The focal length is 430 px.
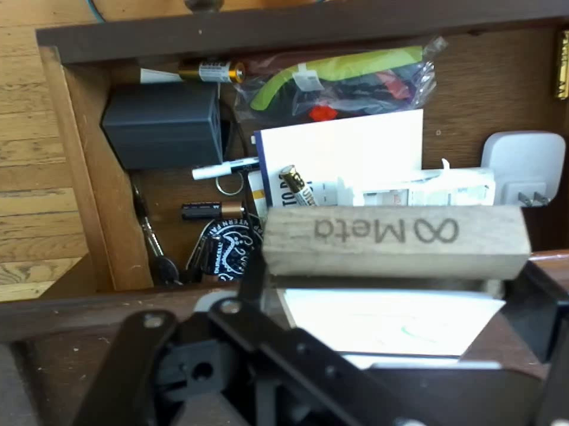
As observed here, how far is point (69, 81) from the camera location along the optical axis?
0.269 m

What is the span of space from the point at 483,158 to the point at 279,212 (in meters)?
0.263

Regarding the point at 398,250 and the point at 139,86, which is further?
the point at 139,86

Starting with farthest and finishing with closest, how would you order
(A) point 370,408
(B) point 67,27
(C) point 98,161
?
(C) point 98,161, (B) point 67,27, (A) point 370,408

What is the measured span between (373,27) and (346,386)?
0.232 metres

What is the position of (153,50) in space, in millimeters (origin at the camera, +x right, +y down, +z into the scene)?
(-77, -96, 259)

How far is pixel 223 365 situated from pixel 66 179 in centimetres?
91.7

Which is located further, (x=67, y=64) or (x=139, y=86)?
(x=139, y=86)

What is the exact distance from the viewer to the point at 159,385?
0.094 m

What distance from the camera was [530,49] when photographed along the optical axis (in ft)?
1.057

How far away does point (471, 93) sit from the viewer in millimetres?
333

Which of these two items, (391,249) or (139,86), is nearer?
(391,249)

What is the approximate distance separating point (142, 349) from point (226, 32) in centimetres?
20.9

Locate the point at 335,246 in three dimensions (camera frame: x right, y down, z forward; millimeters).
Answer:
(15, 10, 129)

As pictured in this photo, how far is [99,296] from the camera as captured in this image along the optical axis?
0.239 metres

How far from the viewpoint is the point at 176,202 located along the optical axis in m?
0.358

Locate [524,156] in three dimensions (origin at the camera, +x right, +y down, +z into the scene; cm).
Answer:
(18.4, -4.3, 32.8)

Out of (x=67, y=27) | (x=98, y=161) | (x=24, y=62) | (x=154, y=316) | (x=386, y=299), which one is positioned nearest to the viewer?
(x=154, y=316)

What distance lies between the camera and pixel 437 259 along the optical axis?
128mm

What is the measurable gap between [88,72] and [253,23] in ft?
0.389

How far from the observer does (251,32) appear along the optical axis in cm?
25.7

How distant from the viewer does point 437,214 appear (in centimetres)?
13.1

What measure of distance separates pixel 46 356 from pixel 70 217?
2.409 feet
